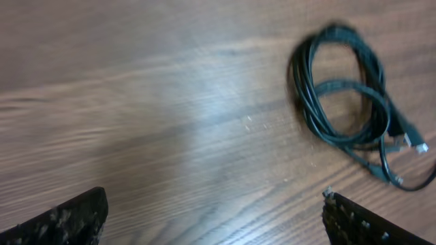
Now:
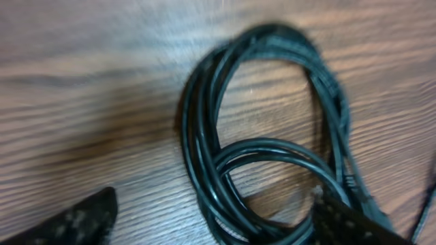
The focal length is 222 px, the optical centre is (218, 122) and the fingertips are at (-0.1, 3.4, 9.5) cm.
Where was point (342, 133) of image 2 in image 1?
[380, 82]
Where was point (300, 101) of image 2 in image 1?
[351, 66]
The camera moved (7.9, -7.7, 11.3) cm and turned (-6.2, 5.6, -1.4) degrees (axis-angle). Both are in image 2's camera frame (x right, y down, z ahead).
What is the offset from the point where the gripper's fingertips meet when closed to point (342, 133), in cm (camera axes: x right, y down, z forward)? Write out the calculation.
Same point in image 1: (380, 82)
Lens distortion: small
With the camera's turn undone = (380, 82) rotated by (6.2, -5.6, 1.4) degrees = (353, 64)
Disparity in y = 64 - 133 = -69 px
Pixels from centre = 64 - 122 = -58 px
Depth = (focal length * move down - pixels from centre * move ahead) / disparity = (222 * (-7.7) - (-58) * 11.3) / (-69) = (-1709.4 - (-655.4)) / (-69) = -1054 / (-69) = 15.3 cm
Right of the camera = (x - centre x) * depth / focal length = (342 - 218) * 15.3 / 222 = 8.5 cm
Down from the camera = (y - centre y) * depth / focal length = (133 - 122) * 15.3 / 222 = 0.8 cm
Offset = (right, down, depth) - fingertips = (8.5, 0.8, 15.3) - (-0.1, 3.4, 9.5) = (8.6, -2.6, 5.8) cm
Would closing now pinch that exact spot? no
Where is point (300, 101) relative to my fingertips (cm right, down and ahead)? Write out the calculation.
Same point in image 1: (351, 66)
Lens distortion: small
With the camera's turn undone = (351, 66) rotated by (6.2, -5.6, 1.4) degrees = (328, 46)
Disparity in y = 46 - 101 = -55 px
Pixels from centre = 46 - 122 = -76 px
Depth = (focal length * move down - pixels from centre * move ahead) / disparity = (222 * (-7.7) - (-76) * 11.3) / (-55) = (-1709.4 - (-858.8)) / (-55) = -850.6 / (-55) = 15.5 cm
Right of the camera = (x - centre x) * depth / focal length = (300 - 218) * 15.5 / 222 = 5.7 cm
Down from the camera = (y - centre y) * depth / focal length = (101 - 122) * 15.5 / 222 = -1.5 cm
Offset = (right, down, depth) - fingertips = (5.7, -1.5, 15.5) - (-0.1, 3.4, 9.5) = (5.8, -4.9, 6.0) cm
Would closing now pinch that exact spot? no
